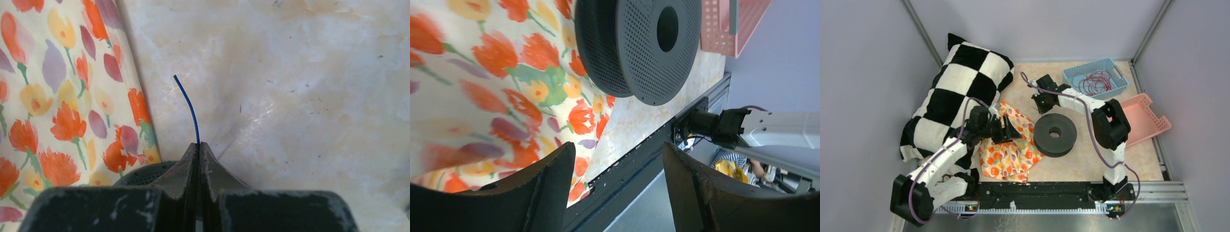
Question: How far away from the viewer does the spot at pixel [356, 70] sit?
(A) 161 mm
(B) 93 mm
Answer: (A) 161 mm

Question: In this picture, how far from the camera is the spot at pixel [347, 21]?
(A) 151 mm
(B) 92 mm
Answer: (A) 151 mm

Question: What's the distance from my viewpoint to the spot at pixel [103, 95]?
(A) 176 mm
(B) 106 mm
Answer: (A) 176 mm

